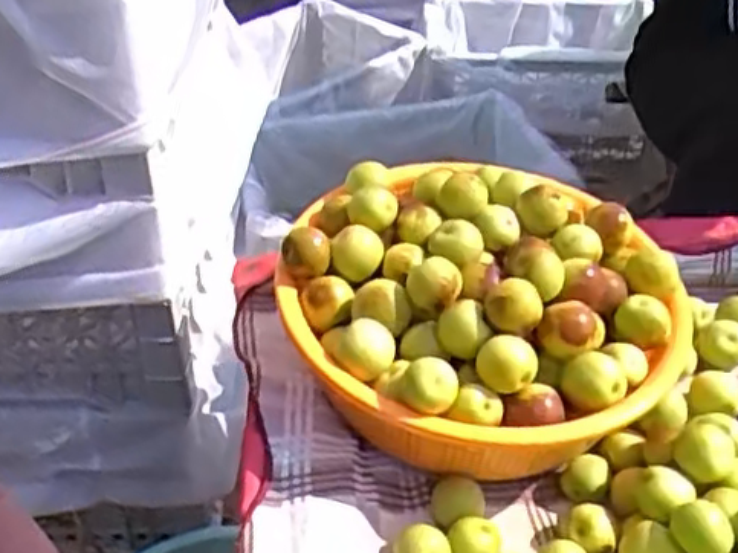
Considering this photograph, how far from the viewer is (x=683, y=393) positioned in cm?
66.1

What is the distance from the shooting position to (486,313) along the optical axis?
1.793 feet

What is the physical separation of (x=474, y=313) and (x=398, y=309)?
5.2 cm

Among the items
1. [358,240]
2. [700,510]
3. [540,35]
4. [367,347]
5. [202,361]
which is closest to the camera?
[700,510]

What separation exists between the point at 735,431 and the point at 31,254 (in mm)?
518

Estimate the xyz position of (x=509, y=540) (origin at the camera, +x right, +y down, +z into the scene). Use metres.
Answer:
(0.088, 0.165, 0.568)

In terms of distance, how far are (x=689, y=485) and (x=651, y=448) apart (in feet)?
0.16

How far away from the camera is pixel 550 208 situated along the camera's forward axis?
2.012 feet

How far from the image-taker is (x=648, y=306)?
0.58 meters

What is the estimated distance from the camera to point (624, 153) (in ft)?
5.24

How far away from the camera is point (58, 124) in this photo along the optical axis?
0.64 m

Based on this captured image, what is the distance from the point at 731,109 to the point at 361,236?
0.53 m

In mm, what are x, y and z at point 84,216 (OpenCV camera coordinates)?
(-219, -46, 687)

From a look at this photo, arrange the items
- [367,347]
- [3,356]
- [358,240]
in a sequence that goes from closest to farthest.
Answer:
[367,347]
[358,240]
[3,356]

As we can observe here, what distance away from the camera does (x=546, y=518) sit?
1.868ft

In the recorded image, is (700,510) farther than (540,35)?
No

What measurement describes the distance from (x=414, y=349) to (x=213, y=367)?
405 mm

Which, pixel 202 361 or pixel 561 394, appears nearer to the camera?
pixel 561 394

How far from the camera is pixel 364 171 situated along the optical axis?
0.65 metres

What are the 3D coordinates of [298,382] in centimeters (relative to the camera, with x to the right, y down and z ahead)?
(-4.8, 7.2, 61.0)

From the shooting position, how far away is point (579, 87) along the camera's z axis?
1554 mm

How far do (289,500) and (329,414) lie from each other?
0.252 feet

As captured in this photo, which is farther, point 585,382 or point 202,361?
point 202,361
